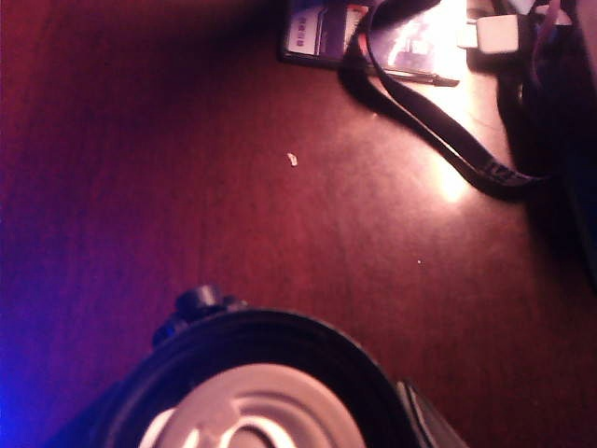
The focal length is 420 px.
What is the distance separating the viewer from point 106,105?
0.220 m

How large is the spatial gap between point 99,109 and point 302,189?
0.112 m

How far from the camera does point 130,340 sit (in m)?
0.184

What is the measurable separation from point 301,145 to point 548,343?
0.502ft

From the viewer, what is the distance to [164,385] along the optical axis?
0.078 metres

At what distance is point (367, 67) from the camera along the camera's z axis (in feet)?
0.786

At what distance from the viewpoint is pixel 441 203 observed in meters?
0.219

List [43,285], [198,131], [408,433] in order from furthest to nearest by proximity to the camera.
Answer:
1. [198,131]
2. [43,285]
3. [408,433]

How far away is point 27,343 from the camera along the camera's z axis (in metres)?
0.180

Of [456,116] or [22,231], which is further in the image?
[456,116]

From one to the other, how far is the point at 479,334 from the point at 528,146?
0.108 meters

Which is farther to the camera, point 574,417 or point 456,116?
point 456,116

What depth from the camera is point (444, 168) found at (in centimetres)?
22.6

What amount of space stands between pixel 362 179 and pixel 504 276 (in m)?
0.084

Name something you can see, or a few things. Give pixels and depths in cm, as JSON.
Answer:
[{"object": "black thermos bottle cap", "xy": [256, 391], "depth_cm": 7.8}, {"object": "dark lanyard", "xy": [438, 121], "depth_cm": 23.1}]

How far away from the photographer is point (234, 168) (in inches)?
8.46

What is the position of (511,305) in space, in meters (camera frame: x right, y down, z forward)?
(0.100, 0.040, 0.205)

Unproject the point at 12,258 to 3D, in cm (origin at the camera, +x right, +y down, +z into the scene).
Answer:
(-13.0, 1.6, 19.1)
